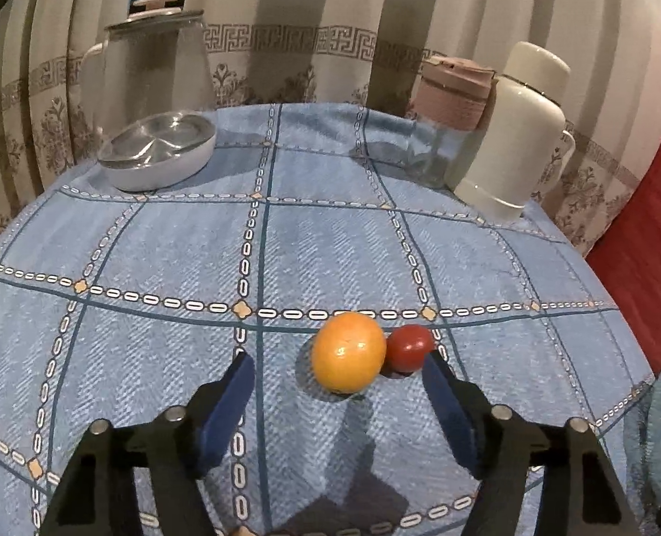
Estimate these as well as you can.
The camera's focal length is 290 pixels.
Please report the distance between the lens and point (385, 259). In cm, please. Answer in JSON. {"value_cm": 22.3}
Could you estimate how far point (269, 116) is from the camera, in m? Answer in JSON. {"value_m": 0.362}
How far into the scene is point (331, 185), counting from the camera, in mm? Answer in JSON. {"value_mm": 297}
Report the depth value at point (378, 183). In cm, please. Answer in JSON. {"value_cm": 32.3}
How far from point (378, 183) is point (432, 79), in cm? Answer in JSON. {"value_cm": 14.3}
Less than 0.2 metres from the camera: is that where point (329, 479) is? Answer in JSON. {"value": true}
